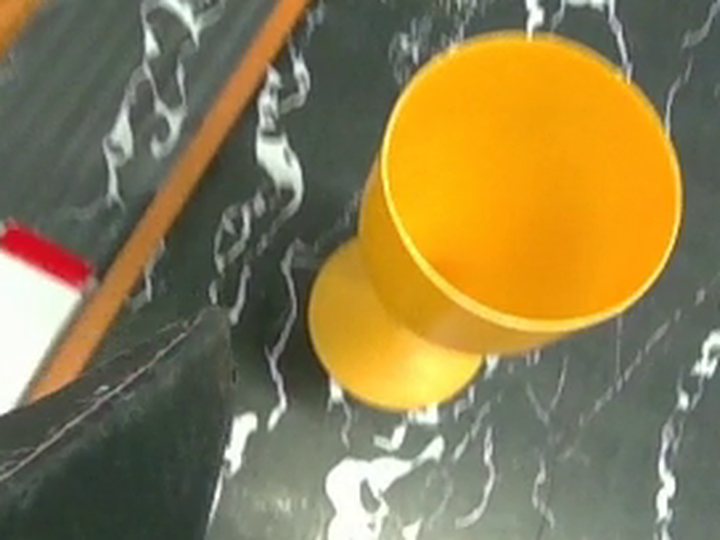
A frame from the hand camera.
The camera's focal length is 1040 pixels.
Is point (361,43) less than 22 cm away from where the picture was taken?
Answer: no
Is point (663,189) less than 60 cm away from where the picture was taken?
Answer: yes
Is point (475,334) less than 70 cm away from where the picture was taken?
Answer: yes
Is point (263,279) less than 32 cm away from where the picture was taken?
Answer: no
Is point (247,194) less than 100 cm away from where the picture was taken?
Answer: yes
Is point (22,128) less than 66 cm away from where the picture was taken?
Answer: yes
